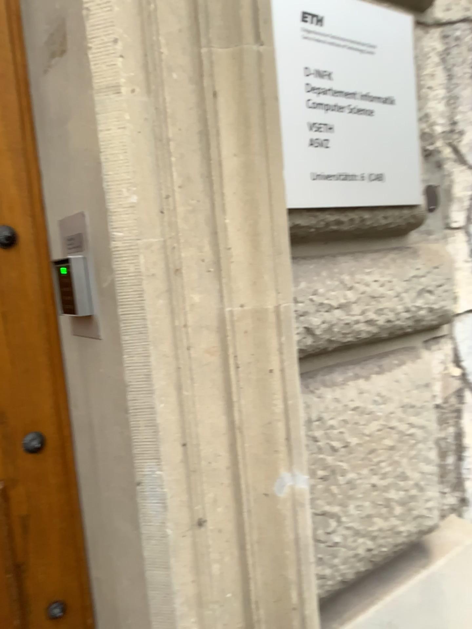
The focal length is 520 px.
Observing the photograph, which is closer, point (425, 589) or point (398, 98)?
point (398, 98)

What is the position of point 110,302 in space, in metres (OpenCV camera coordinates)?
(-0.19, -0.01, 0.79)

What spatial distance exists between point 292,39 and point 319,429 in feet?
2.42

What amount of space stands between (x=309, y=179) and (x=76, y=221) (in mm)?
429

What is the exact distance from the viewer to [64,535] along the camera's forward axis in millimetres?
1082

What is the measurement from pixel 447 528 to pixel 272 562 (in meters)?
0.62

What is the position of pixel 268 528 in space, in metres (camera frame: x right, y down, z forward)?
(0.06, 0.37, 0.88)

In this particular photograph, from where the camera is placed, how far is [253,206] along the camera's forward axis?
0.82 meters

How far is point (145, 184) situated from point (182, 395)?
328 millimetres

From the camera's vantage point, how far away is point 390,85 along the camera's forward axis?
1.10 metres

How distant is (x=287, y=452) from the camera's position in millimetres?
867

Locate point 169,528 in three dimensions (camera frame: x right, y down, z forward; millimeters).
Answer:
(-103, 347, 816)

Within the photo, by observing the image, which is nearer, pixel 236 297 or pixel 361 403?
pixel 236 297

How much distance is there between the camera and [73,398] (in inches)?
40.5

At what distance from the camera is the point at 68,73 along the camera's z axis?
0.83 m

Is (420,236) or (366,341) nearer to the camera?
(366,341)

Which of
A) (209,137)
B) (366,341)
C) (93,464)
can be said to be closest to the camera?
(209,137)

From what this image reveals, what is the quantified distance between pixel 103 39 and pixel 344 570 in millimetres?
1057

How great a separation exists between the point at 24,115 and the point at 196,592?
0.91 meters

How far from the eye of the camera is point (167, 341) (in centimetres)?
80

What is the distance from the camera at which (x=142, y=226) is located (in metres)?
0.77

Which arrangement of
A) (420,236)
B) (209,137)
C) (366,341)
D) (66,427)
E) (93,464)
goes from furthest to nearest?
(420,236), (366,341), (66,427), (93,464), (209,137)

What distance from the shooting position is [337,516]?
1.05 meters
